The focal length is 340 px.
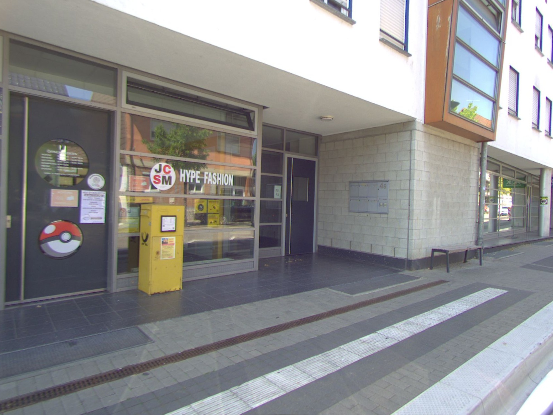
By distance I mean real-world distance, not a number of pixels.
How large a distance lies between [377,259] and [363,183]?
173cm

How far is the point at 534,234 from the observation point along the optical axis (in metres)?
14.3

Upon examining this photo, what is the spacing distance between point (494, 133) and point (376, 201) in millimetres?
3614

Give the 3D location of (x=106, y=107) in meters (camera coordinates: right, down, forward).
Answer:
(-2.28, -1.30, 4.66)

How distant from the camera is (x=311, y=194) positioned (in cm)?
897

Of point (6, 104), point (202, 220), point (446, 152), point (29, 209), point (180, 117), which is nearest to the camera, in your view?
point (6, 104)

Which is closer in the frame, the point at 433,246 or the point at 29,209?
the point at 29,209

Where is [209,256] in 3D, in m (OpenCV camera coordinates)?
(-1.44, 1.00, 7.38)

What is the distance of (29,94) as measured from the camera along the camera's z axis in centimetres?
412

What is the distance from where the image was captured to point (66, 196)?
14.9ft

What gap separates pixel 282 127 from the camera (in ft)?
27.0

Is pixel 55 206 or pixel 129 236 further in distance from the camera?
pixel 129 236

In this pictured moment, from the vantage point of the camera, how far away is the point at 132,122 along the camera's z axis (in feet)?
23.7

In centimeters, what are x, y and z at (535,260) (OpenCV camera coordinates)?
(694, 136, 906)

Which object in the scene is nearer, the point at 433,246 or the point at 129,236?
the point at 129,236

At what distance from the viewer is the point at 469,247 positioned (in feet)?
24.7

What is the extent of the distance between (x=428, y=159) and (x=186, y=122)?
5.04 metres

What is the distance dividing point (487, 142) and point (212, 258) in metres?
7.56

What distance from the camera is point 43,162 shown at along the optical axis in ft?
14.3

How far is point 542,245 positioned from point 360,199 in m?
8.61

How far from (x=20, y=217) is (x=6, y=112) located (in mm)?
1161

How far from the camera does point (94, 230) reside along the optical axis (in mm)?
4752

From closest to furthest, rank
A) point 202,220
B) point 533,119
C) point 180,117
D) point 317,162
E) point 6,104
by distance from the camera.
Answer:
point 6,104
point 180,117
point 202,220
point 317,162
point 533,119
